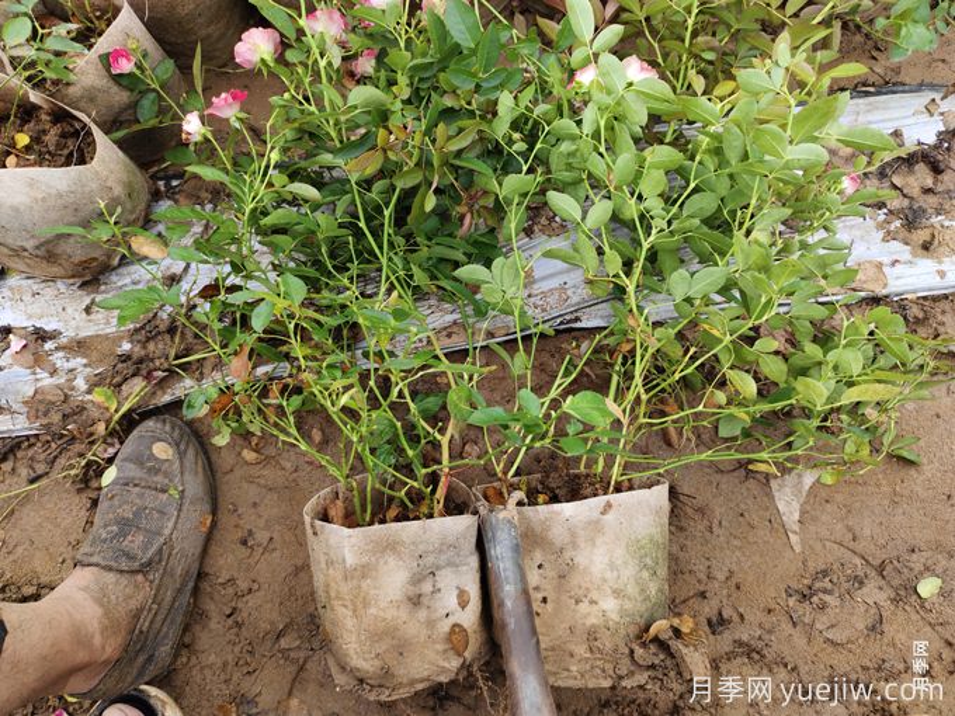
| nearer item, the spot at pixel (x=3, y=378) vs the planting grow bag @ (x=398, y=597) | the planting grow bag @ (x=398, y=597) |
| the dirty shoe @ (x=152, y=541) z distance from camera | 962 mm |
| the spot at pixel (x=517, y=604) depth from viewpoint | 813 mm |
| lens-to-spot at pixel (x=532, y=537) distance | 854 mm |
